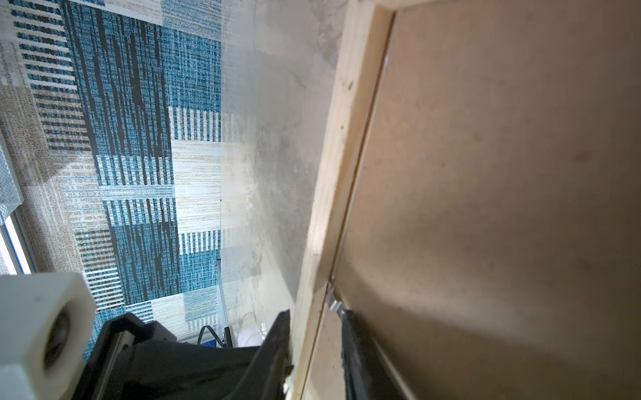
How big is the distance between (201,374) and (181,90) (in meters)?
0.549

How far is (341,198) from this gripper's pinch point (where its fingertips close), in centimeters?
5.1

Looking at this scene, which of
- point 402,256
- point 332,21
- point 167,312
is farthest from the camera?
point 167,312

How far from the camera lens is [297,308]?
12.7 centimetres

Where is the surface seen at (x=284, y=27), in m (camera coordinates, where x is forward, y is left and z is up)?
(0.169, 0.024, 0.120)

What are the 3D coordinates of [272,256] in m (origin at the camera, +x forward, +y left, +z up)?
(0.221, 0.043, -0.054)

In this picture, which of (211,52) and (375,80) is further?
(211,52)

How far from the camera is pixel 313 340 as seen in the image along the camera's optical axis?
0.419 ft

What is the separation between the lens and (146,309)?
69.1 cm

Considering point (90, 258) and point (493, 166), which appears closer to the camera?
point (493, 166)

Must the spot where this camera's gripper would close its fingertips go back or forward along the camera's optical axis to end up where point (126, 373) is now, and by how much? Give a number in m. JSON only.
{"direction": "forward", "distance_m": 0.025}

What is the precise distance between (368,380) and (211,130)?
610mm

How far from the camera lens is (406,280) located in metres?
0.073

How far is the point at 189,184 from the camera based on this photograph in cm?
59.3

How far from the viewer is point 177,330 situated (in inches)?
30.71

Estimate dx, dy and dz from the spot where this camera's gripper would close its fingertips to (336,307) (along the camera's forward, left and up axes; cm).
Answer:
(1.4, -1.0, 0.1)

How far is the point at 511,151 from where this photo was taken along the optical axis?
0.155ft

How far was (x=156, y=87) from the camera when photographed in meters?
0.480

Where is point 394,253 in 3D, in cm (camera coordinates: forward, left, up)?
(7.7, -2.6, -1.8)

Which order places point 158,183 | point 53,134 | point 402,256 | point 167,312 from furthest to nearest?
point 167,312, point 158,183, point 53,134, point 402,256

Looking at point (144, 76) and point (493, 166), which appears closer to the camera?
point (493, 166)

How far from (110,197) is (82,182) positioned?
0.055 metres

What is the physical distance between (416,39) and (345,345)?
10.2 cm

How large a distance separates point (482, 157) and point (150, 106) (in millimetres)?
618

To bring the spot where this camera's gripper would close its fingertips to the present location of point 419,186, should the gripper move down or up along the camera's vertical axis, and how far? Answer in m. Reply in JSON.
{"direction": "up", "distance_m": 0.054}

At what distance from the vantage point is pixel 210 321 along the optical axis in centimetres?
83.0

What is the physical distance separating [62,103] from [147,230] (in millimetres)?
304
